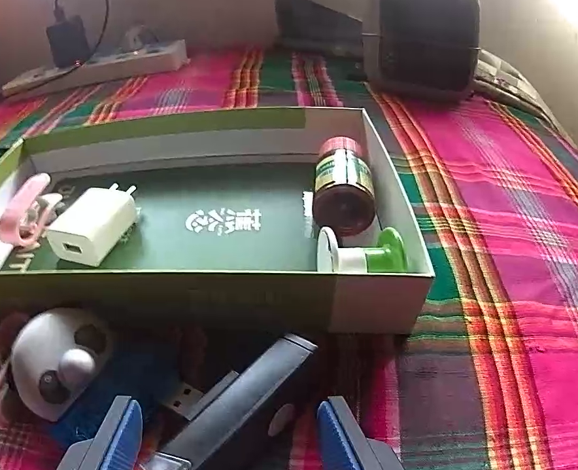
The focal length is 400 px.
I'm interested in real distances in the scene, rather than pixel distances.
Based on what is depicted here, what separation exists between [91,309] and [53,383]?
0.119 ft

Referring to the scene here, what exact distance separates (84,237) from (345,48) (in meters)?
0.429

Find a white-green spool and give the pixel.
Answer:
(366, 255)

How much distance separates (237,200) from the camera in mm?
227

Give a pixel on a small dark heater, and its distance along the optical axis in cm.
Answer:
[422,36], 34.0 cm

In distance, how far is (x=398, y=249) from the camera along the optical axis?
153mm

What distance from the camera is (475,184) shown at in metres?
0.259

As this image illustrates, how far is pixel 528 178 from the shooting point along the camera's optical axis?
276 millimetres

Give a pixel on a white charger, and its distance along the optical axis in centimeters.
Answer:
(91,226), 17.8 centimeters

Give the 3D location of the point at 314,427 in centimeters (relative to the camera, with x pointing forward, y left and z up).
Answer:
(12.9, -1.1, -6.6)

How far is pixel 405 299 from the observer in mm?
146

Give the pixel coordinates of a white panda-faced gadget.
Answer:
(62, 363)

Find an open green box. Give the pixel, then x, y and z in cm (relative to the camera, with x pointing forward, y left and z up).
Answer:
[163,298], at (14.2, 4.6, -2.3)

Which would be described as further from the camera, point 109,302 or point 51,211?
point 51,211

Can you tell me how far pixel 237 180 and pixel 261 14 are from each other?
1.254 ft

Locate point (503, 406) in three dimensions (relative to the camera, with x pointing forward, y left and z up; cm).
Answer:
(13.5, -8.9, -6.3)

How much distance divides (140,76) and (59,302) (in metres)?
0.383

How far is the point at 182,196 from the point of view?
0.230 m

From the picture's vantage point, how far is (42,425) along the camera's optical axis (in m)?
0.119

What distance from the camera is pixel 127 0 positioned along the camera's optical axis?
18.78 inches

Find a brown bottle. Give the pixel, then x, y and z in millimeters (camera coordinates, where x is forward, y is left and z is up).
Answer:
(343,186), at (187, -26, 23)

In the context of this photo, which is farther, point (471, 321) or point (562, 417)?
point (471, 321)
